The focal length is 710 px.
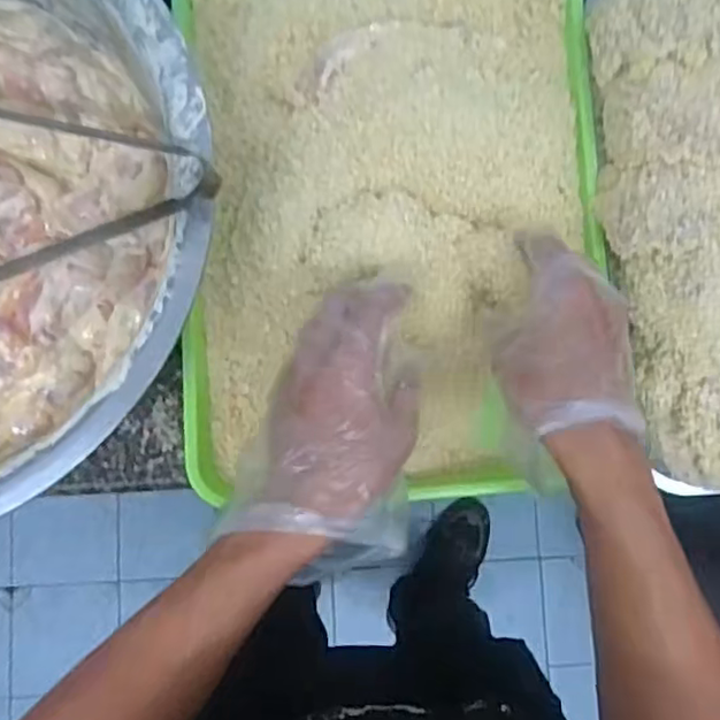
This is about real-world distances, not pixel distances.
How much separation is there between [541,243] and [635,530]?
0.565ft

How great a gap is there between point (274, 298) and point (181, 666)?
9.53 inches

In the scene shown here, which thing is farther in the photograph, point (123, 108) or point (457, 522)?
point (457, 522)

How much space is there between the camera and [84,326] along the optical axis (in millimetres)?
477

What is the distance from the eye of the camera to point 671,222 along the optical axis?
43.8cm

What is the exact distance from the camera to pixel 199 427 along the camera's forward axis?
48.7 centimetres

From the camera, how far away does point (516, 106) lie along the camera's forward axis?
0.50 m

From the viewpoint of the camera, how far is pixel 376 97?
0.48 m

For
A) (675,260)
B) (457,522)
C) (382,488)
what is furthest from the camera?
(457,522)

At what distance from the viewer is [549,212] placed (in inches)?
19.46

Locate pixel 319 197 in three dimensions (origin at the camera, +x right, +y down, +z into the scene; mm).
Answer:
(-28, -110, 480)

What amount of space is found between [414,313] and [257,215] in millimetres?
132

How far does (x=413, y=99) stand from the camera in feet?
1.58

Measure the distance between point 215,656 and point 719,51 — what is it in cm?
46.3

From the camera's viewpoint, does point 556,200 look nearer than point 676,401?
No

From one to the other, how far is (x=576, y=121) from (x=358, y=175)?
16.5cm

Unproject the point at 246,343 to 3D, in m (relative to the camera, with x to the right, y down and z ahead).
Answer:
(-0.081, -0.012, 0.506)

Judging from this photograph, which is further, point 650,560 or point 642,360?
point 642,360

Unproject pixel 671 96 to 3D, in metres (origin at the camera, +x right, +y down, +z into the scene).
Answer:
(0.197, -0.167, 0.443)

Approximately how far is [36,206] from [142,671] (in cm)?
30.6

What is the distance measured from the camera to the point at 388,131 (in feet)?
1.57

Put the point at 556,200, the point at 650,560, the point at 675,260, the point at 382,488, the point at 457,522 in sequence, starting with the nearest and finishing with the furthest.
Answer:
the point at 650,560, the point at 382,488, the point at 675,260, the point at 556,200, the point at 457,522

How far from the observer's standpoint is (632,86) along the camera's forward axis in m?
0.45
